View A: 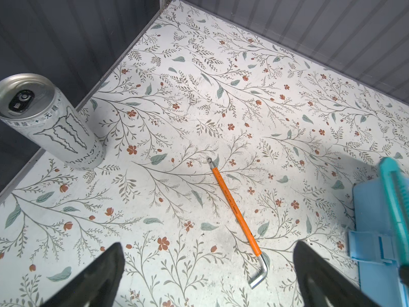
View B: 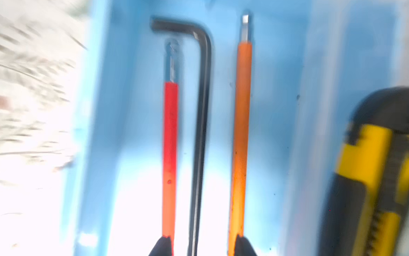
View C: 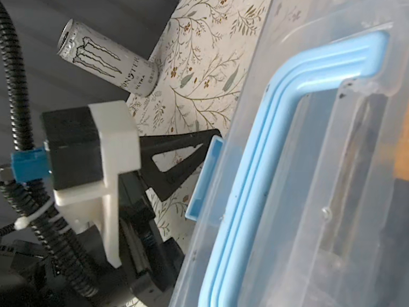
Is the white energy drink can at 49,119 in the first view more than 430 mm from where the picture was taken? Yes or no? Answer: No.
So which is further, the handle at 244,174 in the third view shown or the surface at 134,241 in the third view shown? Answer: surface at 134,241 in the third view shown
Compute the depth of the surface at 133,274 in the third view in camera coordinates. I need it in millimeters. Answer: 228
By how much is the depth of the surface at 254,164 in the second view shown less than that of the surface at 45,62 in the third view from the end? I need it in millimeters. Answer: 103
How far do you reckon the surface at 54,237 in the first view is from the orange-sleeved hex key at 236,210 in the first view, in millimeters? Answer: 280
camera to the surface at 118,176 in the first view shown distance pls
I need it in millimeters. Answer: 303
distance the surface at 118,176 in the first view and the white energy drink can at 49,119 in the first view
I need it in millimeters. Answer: 140
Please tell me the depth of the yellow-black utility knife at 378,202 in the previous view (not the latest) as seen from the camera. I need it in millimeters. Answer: 105
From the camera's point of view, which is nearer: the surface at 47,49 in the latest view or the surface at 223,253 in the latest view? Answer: surface at 223,253 in the latest view
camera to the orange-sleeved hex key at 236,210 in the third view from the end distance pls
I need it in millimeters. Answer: 304
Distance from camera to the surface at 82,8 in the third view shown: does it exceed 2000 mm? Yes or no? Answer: No.
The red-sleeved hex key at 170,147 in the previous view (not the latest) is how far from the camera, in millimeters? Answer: 169
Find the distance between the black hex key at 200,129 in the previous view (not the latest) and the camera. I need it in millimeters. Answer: 178
